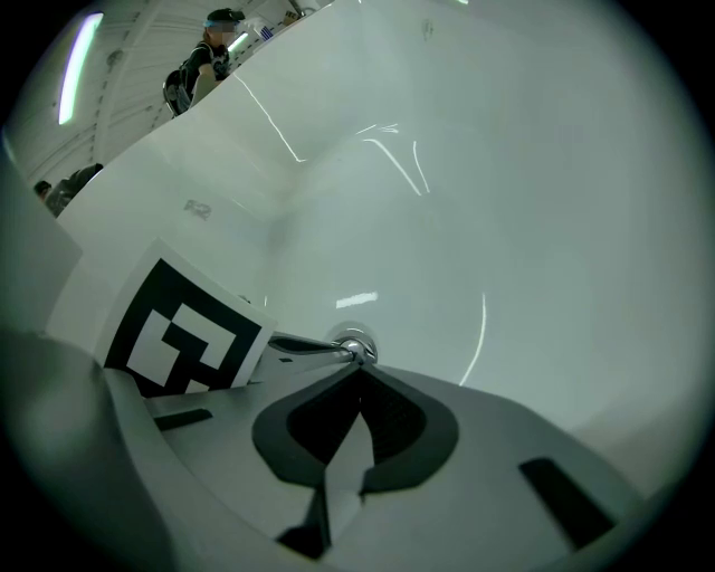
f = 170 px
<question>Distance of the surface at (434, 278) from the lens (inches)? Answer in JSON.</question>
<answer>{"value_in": 7.0}</answer>
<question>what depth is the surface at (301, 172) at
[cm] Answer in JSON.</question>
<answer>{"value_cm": 50.9}</answer>
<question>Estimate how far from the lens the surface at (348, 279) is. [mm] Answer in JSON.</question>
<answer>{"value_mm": 239}</answer>
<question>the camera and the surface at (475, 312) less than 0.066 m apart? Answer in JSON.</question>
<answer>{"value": false}</answer>
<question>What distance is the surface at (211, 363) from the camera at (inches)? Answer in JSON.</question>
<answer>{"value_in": 2.4}</answer>
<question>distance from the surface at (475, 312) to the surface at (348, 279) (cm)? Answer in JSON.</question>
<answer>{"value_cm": 16.4}</answer>
